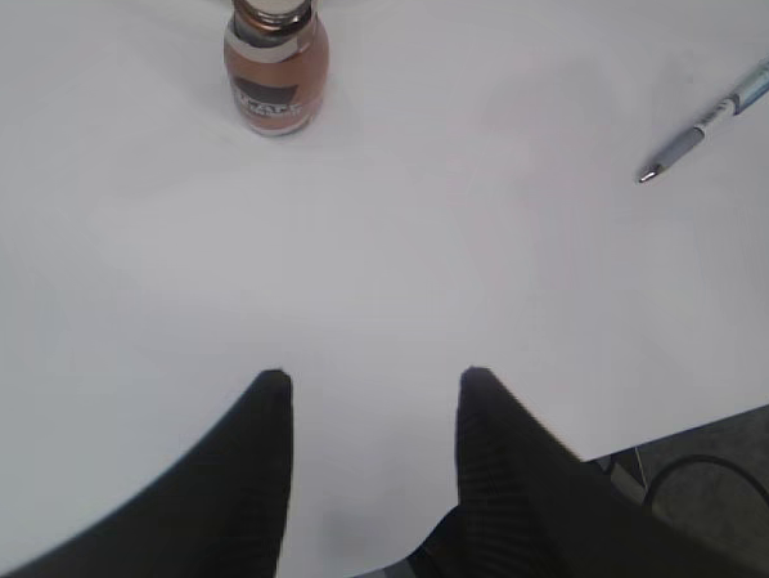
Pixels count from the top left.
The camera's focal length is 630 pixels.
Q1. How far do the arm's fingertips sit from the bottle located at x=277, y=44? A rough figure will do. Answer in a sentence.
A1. The straight-line distance between the gripper tips and the bottle located at x=277, y=44 is 22 centimetres.

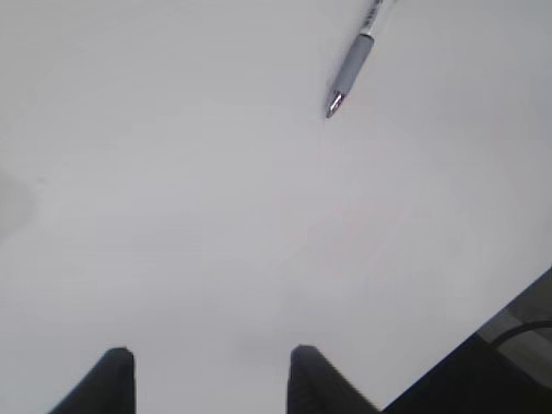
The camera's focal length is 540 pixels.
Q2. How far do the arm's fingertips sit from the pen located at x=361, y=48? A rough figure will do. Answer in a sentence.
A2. The straight-line distance between the gripper tips and the pen located at x=361, y=48 is 29 centimetres.

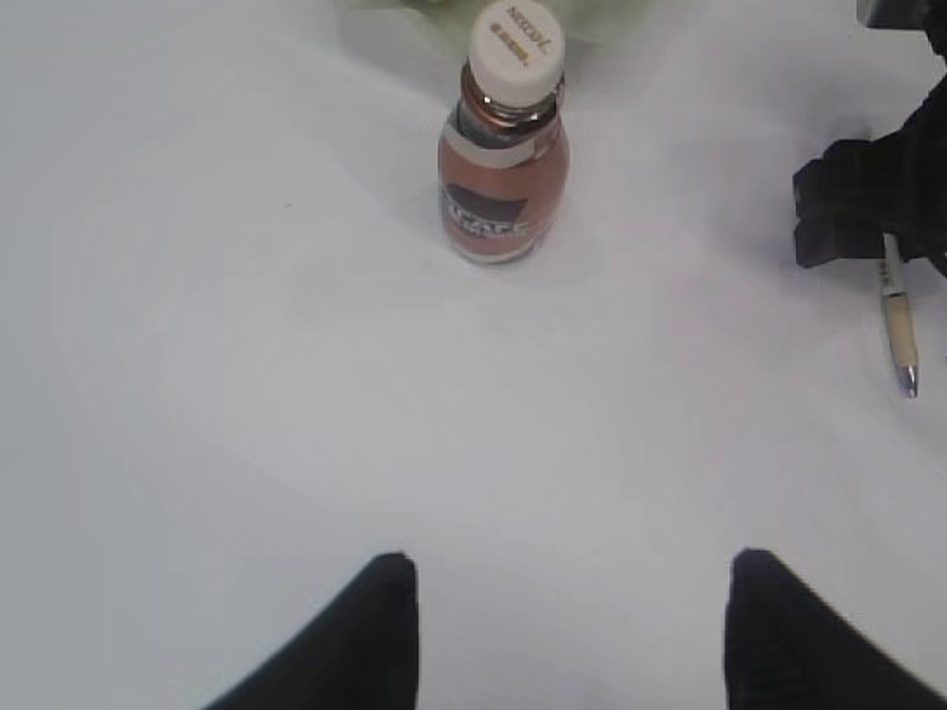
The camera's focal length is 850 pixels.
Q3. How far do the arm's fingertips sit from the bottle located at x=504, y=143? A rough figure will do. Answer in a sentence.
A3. The straight-line distance between the gripper tips and the bottle located at x=504, y=143 is 24 centimetres.

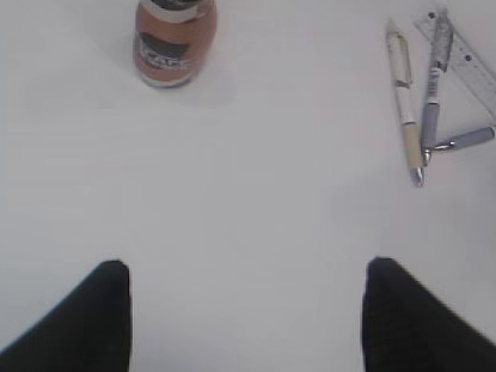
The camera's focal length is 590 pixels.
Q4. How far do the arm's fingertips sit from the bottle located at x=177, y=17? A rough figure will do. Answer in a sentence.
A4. The straight-line distance between the gripper tips and the bottle located at x=177, y=17 is 28 centimetres.

